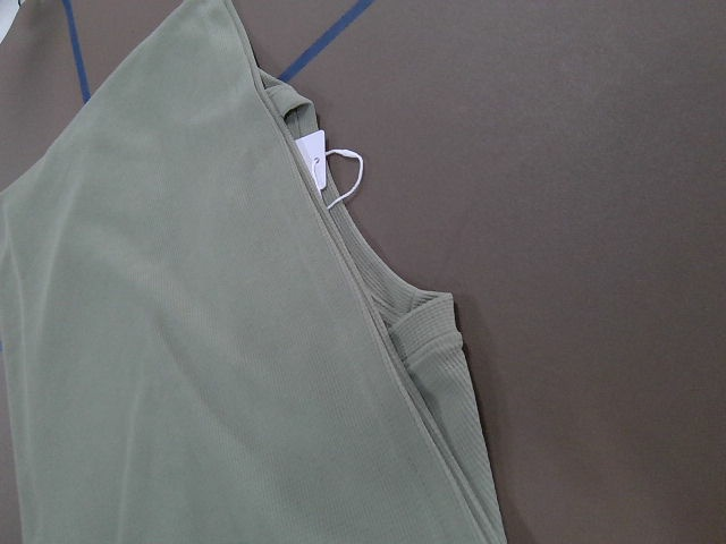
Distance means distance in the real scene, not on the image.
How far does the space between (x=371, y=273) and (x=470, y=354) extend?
69 mm

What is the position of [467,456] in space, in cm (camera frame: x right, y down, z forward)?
(4.5, 8.1, 22.7)

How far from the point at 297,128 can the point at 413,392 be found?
17.9 centimetres

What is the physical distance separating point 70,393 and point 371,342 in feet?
0.846

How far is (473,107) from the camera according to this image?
0.268 m

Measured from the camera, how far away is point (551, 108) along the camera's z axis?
0.811ft

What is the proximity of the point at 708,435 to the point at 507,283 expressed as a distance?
94 millimetres

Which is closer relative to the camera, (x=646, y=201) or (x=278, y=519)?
(x=646, y=201)

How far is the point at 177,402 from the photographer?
325mm

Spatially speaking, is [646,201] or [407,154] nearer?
[646,201]

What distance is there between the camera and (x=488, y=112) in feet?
0.861

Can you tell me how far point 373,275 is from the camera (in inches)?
10.85

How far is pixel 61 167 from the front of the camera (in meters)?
0.479

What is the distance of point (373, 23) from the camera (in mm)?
317

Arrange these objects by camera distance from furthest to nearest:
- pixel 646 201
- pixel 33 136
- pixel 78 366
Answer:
pixel 33 136 > pixel 78 366 > pixel 646 201

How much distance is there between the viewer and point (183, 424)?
31.8 cm

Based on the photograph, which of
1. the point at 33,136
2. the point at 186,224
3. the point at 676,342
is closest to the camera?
the point at 676,342

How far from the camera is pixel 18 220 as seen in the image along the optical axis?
1.618ft

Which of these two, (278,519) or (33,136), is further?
(33,136)

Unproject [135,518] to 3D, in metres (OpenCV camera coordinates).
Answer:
(-0.140, 0.152, 0.320)

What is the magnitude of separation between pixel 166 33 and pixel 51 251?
0.209 m

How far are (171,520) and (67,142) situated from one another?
0.360 metres

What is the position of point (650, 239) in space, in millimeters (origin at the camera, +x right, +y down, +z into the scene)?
(115, -12, 211)
